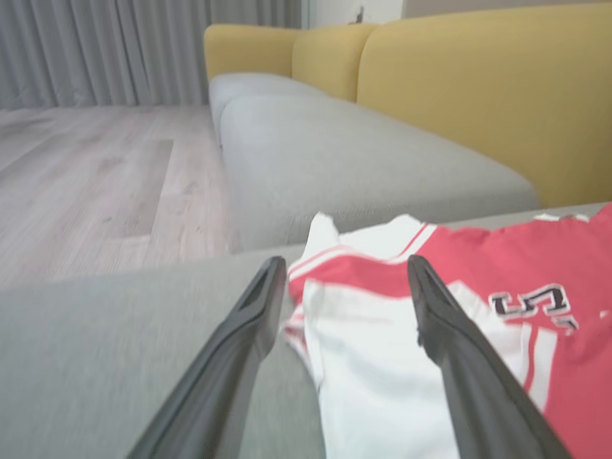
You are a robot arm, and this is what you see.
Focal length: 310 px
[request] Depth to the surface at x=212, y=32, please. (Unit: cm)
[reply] About 236.1 centimetres.
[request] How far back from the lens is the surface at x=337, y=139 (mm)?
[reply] Estimated at 674 millimetres.
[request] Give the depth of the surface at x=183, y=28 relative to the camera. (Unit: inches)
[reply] Around 117.1 inches.
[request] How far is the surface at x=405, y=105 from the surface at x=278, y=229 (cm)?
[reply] That's roughly 84.4 centimetres.
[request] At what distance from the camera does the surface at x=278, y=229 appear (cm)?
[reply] 46.0 centimetres.
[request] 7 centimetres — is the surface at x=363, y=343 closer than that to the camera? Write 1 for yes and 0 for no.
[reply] 0
